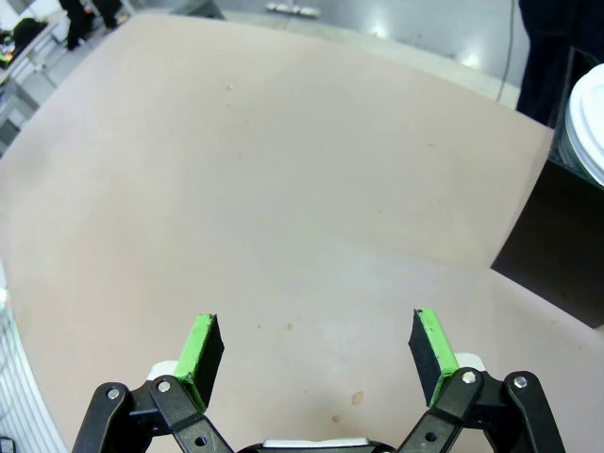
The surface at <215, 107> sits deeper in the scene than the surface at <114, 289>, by 0.079 m.
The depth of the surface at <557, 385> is 0.190 m.
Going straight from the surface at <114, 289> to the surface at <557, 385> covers 0.433 m.
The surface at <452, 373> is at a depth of 0.092 m.
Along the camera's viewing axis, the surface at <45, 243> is 0.422 m out.
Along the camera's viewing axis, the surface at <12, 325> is 0.378 m out.
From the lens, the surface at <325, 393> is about 0.243 m away.
